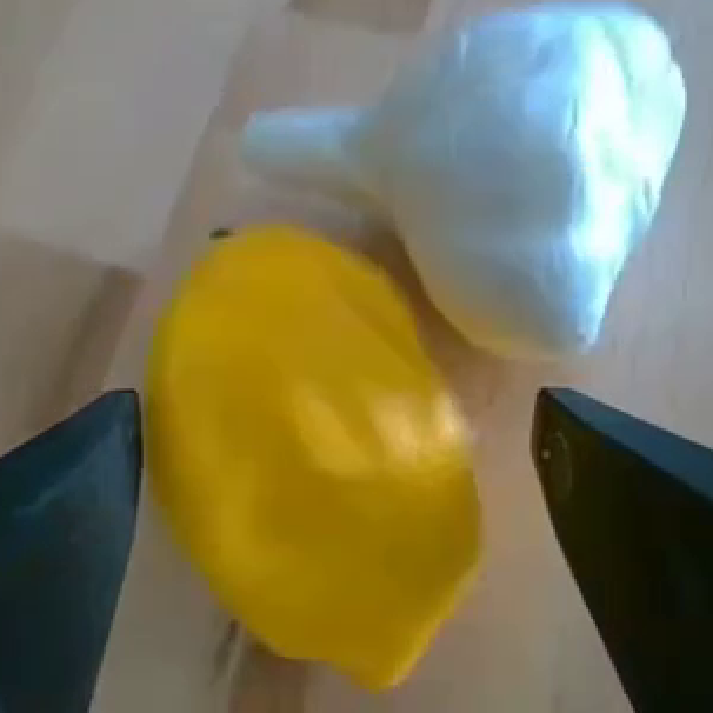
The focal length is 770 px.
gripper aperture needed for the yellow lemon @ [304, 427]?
approx. 41 millimetres
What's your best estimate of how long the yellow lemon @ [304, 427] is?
approx. 64 millimetres
